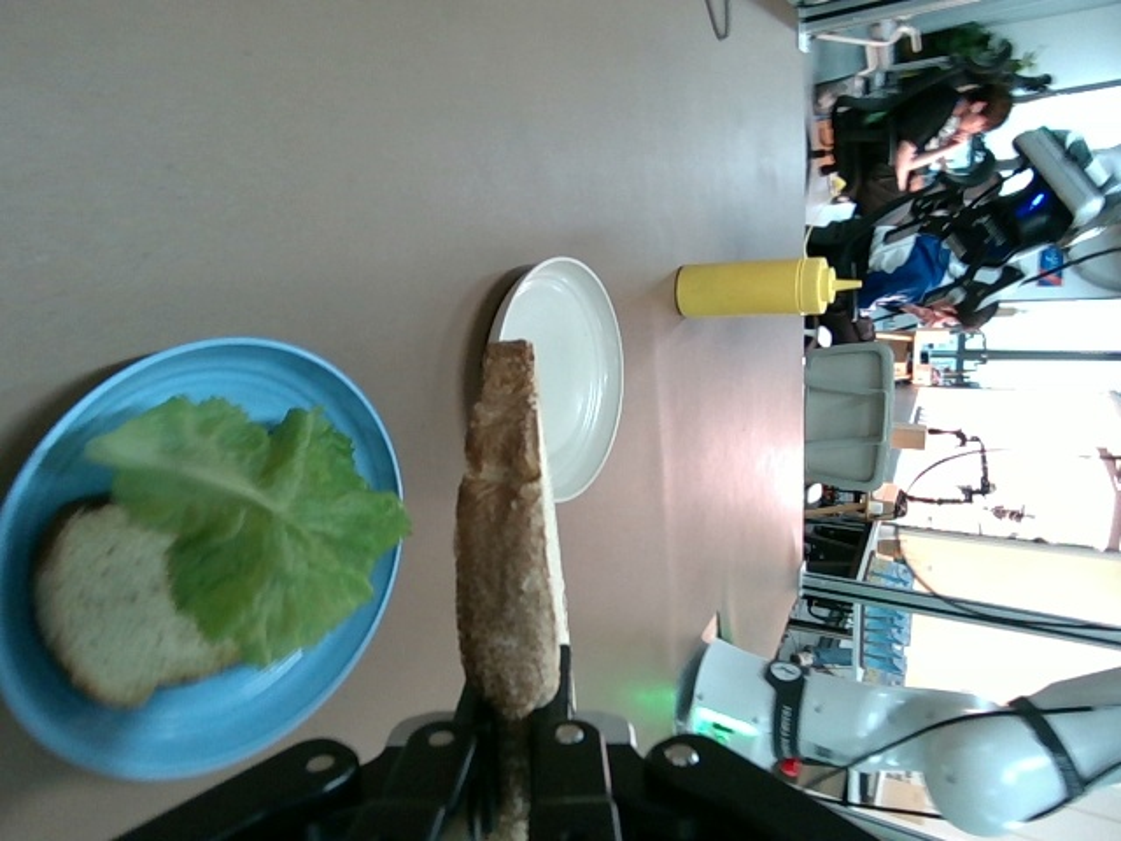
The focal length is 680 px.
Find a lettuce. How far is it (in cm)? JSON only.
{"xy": [274, 517], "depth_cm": 32.1}
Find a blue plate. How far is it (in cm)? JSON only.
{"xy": [204, 726], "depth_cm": 31.9}
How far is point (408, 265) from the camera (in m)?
0.435
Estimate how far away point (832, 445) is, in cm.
210.6
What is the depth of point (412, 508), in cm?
45.2
